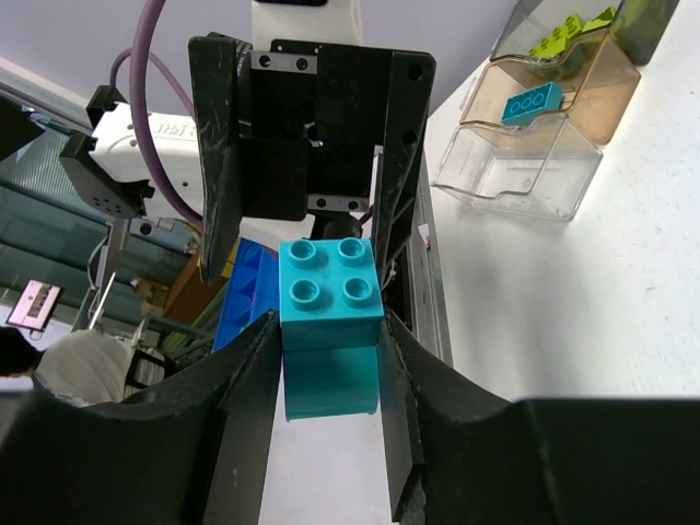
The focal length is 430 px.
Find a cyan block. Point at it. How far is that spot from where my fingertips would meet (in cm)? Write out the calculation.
Where the fingertips would meet: at (332, 316), depth: about 14.9 cm
Cyan block: at (331, 308), depth: about 12.9 cm
Forward = object depth - fingertip depth = 12.9 - 14.9 = -2.0 cm
Right of the fingertips: about 0.1 cm
Down from the fingertips: about -0.5 cm
Total distance = sqrt(forward^2 + right^2 + down^2) = sqrt((-2.0)^2 + 0.1^2 + (-0.5)^2) = 2.1 cm
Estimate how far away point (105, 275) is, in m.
0.734
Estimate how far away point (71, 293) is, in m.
4.377
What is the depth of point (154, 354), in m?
2.372
